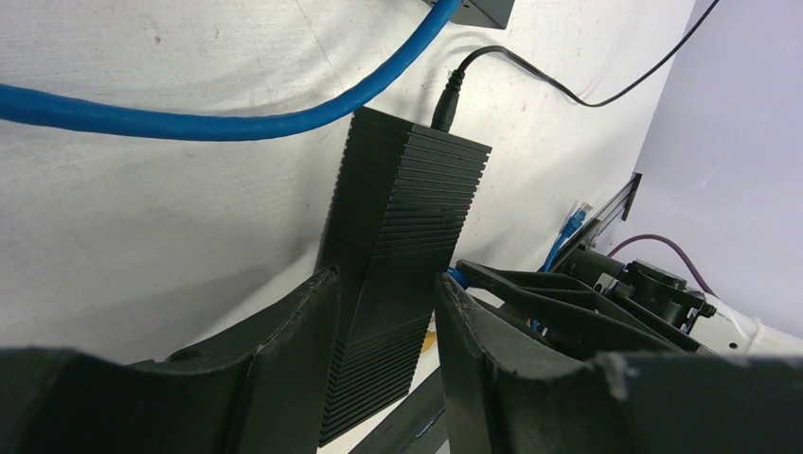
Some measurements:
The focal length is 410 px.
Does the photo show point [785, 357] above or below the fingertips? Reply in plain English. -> In the photo, point [785, 357] is below the fingertips.
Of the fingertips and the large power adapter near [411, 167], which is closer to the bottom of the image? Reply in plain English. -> The fingertips are nearer the bottom of the image than the large power adapter near [411, 167].
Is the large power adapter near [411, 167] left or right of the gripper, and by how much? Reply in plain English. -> Roughly 0.9 cm right.
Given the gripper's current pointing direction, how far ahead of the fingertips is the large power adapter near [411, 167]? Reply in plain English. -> The large power adapter near [411, 167]: 3.1 cm.
